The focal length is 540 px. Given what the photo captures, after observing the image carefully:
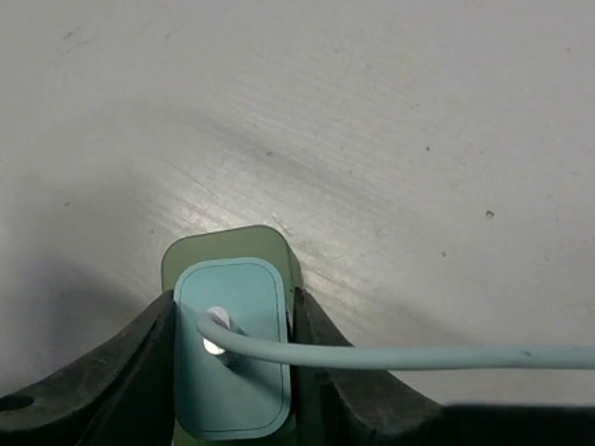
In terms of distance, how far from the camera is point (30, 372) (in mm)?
189

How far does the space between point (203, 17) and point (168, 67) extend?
1.02 inches

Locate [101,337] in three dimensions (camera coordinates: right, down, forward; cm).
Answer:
(-7.1, 4.2, 19.0)

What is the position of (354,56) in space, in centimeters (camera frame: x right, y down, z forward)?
(2.2, -6.3, 20.9)

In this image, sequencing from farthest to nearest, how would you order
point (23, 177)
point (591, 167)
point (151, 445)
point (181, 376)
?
1. point (23, 177)
2. point (591, 167)
3. point (181, 376)
4. point (151, 445)

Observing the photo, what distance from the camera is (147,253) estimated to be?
7.75 inches

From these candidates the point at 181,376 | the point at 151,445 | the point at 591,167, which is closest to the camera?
the point at 151,445

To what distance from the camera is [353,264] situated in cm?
18.8

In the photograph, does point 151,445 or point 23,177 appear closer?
point 151,445

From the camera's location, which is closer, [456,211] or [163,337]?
[163,337]

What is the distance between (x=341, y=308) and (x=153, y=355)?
0.091m

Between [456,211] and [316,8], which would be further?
[316,8]

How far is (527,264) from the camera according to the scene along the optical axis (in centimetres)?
18.3

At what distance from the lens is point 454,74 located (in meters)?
0.204

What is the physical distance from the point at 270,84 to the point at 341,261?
0.075m

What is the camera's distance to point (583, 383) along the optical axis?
0.167 m

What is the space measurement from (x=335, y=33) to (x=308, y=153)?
5.1cm

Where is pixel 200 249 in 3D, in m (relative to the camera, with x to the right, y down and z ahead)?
(-0.032, 0.009, 0.174)

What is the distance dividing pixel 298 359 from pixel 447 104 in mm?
134

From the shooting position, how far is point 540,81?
20.0 cm

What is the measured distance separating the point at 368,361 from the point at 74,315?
0.136 metres

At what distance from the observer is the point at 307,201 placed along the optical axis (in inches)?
7.72

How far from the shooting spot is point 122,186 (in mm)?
205
